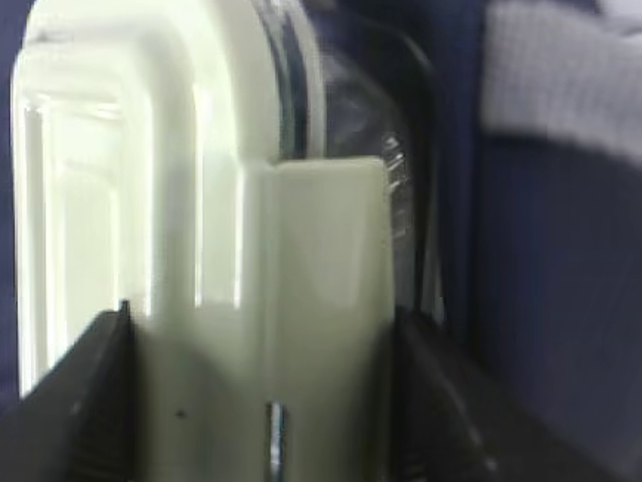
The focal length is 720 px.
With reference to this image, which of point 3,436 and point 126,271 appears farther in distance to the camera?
point 126,271

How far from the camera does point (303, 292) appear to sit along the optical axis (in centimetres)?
10.0

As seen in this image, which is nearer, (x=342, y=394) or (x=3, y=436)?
(x=3, y=436)

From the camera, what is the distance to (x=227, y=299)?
9.9cm

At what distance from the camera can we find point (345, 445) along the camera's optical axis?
4.20 inches

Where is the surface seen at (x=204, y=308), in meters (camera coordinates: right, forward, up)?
(-0.016, 0.102, -0.009)

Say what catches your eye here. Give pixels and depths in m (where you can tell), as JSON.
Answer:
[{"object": "box", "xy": [166, 210], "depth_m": 0.103}, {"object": "bag", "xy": [573, 256]}, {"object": "grey strap", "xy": [589, 92]}]

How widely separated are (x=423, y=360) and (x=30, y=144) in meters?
0.097

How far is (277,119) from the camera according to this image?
0.097 metres

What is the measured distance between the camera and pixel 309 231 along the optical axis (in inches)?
3.90

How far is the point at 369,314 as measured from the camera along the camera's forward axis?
10.7 cm

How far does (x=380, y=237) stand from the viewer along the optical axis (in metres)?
0.107

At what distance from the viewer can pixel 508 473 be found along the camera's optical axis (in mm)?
75

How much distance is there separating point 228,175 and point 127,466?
0.146 feet

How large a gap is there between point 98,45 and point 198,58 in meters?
0.026

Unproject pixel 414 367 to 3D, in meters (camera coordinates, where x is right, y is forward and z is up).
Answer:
(0.012, 0.098, -0.017)

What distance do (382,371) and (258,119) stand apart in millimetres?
42

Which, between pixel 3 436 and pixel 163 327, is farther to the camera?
pixel 163 327
